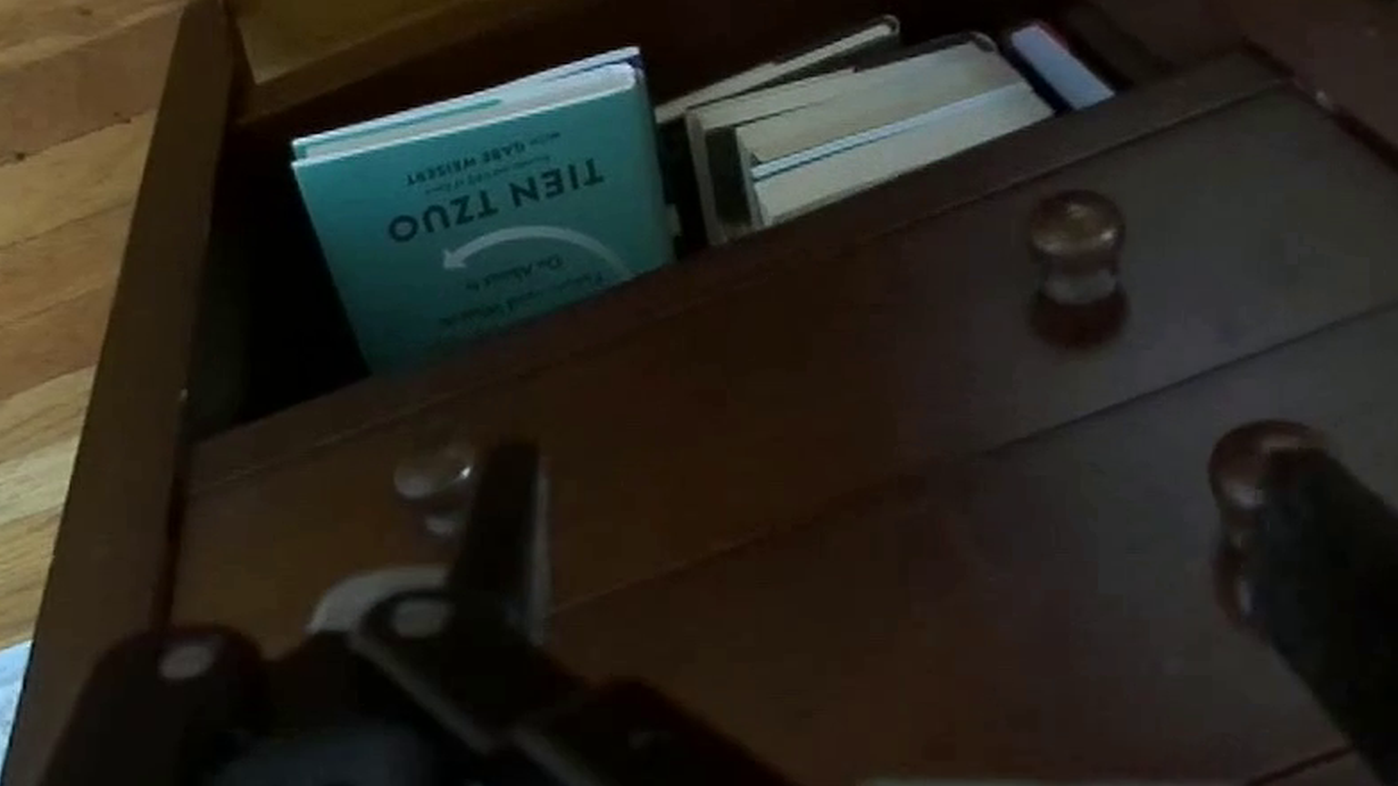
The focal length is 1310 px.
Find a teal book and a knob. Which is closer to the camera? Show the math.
Teal book: at (481, 197), depth: about 60.5 cm
Knob: at (1077, 229), depth: about 35.8 cm
Depths: 35.8 < 60.5
Answer: knob
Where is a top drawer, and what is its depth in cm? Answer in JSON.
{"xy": [863, 367], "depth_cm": 37.4}
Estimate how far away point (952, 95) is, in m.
0.605
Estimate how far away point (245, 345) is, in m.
0.535
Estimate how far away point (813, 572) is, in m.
0.325
